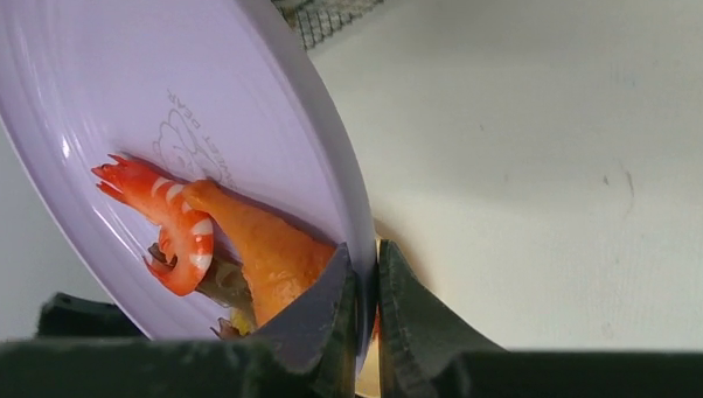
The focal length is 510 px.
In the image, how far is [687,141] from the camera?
1.026ft

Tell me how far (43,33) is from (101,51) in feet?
0.098

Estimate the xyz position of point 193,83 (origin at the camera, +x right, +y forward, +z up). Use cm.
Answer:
(-4.8, 15.6, 3.6)

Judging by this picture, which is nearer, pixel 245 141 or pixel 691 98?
pixel 245 141

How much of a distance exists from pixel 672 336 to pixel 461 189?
191mm

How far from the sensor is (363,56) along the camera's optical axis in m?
0.481

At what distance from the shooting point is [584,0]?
1.103ft

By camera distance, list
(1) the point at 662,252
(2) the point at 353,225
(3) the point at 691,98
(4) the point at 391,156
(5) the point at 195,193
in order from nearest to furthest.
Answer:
1. (2) the point at 353,225
2. (5) the point at 195,193
3. (3) the point at 691,98
4. (1) the point at 662,252
5. (4) the point at 391,156

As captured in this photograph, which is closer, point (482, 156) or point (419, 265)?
point (482, 156)

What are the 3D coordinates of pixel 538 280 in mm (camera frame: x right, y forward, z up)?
(154, 408, -67)

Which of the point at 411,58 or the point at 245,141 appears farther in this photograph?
the point at 411,58

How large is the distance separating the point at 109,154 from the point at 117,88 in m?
0.040

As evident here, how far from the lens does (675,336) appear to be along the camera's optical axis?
1.131 ft

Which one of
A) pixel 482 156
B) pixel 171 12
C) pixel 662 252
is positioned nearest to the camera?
pixel 171 12

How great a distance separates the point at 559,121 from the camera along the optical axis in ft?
1.203

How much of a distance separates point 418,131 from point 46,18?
32.3cm

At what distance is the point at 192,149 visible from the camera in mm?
177

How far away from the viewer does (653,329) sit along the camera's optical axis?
0.354 meters

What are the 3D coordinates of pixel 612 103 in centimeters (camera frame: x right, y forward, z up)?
(18.1, 33.9, 6.6)

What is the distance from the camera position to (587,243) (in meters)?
0.373

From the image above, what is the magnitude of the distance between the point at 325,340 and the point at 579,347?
382 millimetres

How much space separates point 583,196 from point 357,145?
0.744 feet

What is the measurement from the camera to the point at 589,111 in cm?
35.0
